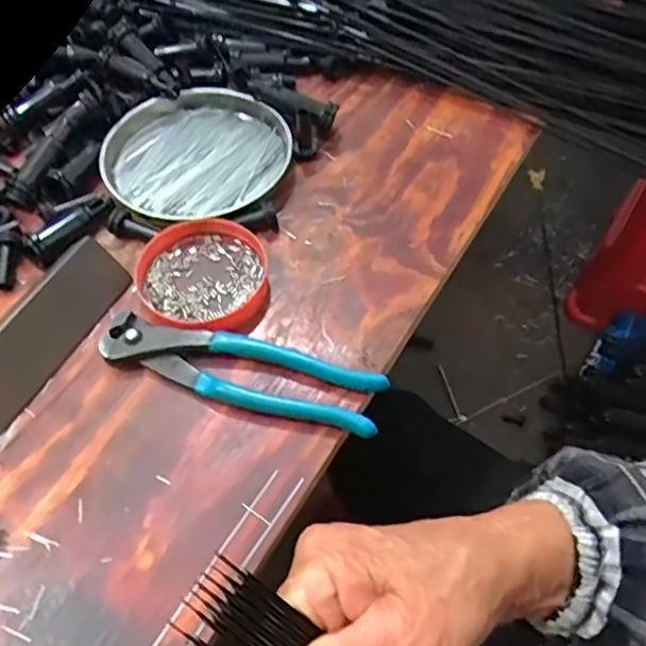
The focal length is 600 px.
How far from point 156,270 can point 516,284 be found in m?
1.142

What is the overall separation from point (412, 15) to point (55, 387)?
0.441 metres

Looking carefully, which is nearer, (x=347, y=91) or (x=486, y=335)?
(x=347, y=91)

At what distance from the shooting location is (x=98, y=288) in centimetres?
38.4

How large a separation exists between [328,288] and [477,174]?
0.524ft

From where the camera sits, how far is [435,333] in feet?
4.089

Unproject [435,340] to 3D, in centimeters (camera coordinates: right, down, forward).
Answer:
(23.2, 3.6, 125.0)

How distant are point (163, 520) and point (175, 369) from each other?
85 mm

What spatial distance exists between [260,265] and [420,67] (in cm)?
25.5

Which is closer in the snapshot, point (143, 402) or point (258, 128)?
point (143, 402)

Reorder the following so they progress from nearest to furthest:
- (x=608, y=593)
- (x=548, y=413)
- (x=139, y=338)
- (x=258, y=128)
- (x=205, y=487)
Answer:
(x=608, y=593) → (x=205, y=487) → (x=139, y=338) → (x=258, y=128) → (x=548, y=413)

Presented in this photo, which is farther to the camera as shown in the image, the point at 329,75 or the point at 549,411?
the point at 549,411

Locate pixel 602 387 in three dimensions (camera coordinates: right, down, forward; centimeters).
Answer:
(51.7, 11.9, 111.5)

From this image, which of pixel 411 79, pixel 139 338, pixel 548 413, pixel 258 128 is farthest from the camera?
pixel 548 413

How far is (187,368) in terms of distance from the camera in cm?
34.9

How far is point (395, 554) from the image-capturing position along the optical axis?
237 mm

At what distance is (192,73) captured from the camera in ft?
1.589

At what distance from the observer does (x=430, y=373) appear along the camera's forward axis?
4.120ft

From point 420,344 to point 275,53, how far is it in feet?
2.668

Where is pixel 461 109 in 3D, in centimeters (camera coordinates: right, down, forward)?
(11.5, -17.7, 50.1)

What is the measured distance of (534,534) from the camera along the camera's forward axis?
0.844 ft

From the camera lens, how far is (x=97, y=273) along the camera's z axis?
38.4 cm

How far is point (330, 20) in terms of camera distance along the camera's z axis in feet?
1.709
